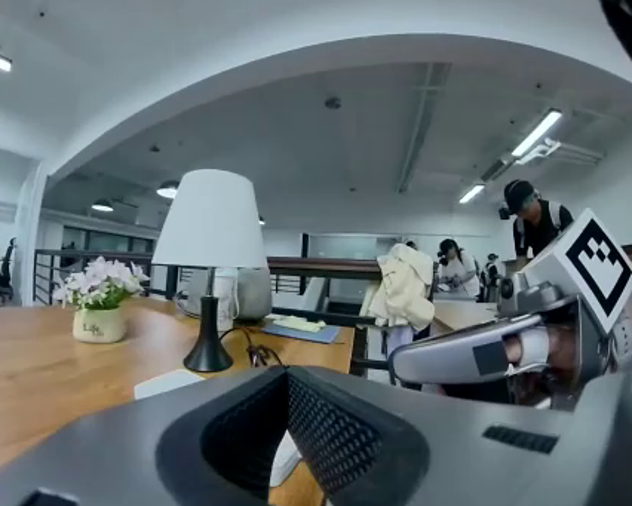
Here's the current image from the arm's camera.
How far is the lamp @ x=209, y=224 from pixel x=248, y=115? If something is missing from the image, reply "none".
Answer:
3.43 meters
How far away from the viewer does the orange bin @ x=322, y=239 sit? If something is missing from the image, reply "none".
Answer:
none
